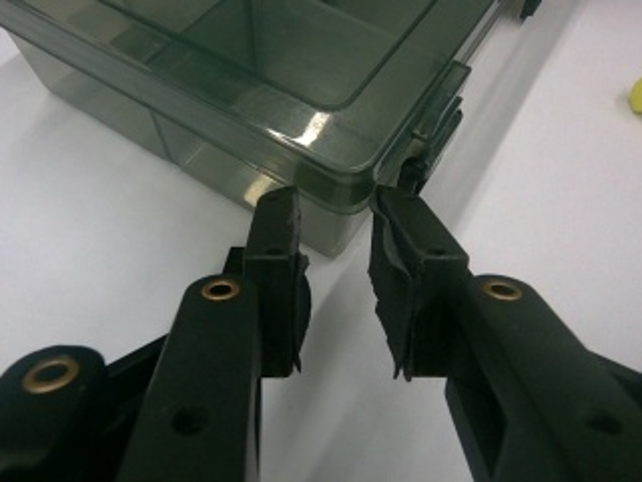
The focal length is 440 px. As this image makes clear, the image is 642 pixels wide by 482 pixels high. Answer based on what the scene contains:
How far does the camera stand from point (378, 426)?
0.112 meters

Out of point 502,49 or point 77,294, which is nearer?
point 77,294

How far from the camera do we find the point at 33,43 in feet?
0.401

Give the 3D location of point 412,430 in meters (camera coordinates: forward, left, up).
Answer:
(0.112, -0.023, -0.049)

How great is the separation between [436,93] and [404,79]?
10 millimetres

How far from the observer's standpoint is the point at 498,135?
0.161 m

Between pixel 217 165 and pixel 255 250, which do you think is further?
pixel 217 165

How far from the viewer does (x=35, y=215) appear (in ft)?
0.440

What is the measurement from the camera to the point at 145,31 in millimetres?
112

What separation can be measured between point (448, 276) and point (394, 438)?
57 millimetres

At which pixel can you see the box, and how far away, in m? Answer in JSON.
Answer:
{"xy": [303, 61], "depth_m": 0.110}

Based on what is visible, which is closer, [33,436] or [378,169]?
[33,436]

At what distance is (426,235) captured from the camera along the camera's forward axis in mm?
81

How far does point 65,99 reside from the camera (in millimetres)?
154

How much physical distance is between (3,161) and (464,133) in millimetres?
161

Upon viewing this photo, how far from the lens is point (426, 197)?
0.146m

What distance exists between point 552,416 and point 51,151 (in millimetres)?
161

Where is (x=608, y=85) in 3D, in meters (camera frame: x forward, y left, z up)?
(0.177, -0.115, 0.062)
